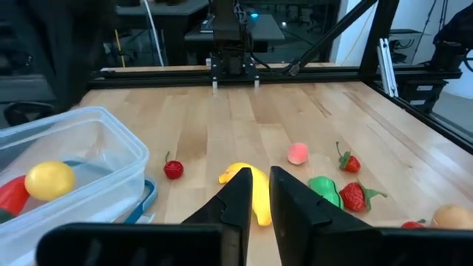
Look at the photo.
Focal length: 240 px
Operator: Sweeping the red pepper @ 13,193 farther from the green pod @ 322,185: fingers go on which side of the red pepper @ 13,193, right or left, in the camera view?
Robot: Right
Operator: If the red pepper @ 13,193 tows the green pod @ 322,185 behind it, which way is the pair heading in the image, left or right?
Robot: Left
